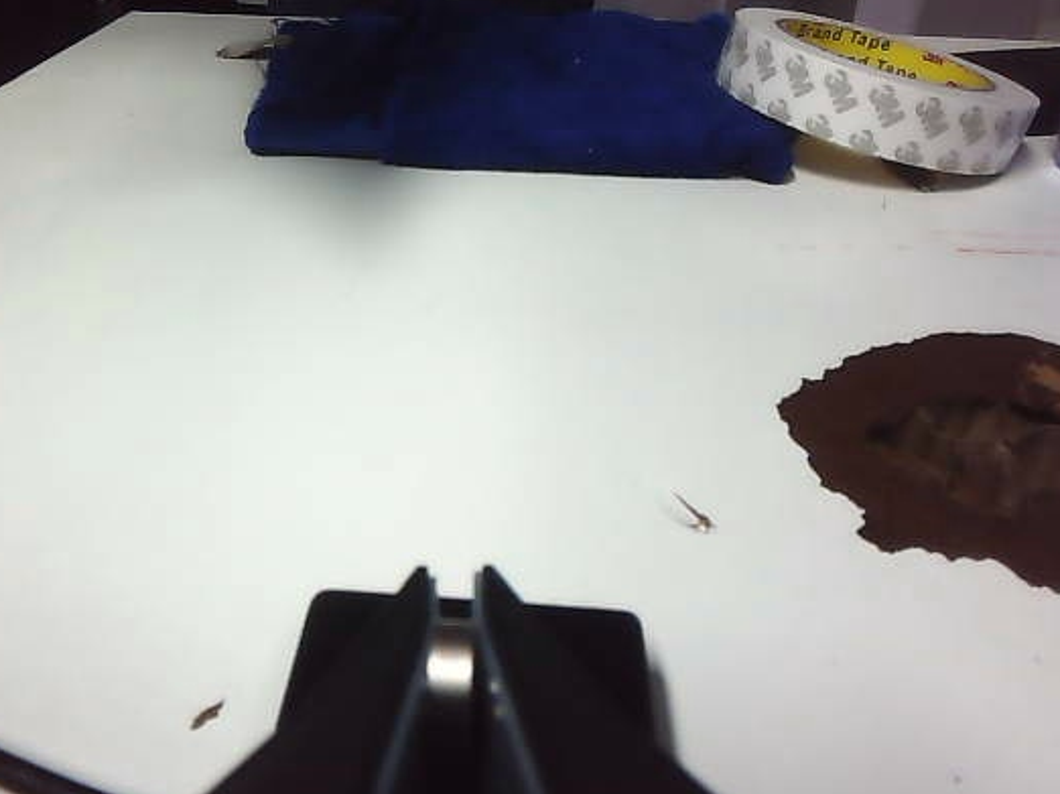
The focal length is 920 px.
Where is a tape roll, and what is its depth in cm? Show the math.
Location: (882, 84)
Edges: (727, 43), (1024, 142)
Span in the image = √((1024 − 727)² + (142 − 43)²) = 313 px
Physical span ≈ 10.7 cm
Distance = focal length × physical span / span in the image = 920 × 10.7 / 313 = 31.5 cm
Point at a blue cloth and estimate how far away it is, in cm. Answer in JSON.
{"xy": [508, 116], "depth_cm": 33.9}
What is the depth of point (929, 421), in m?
0.218
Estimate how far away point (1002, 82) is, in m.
0.346
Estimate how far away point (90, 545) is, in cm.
17.7
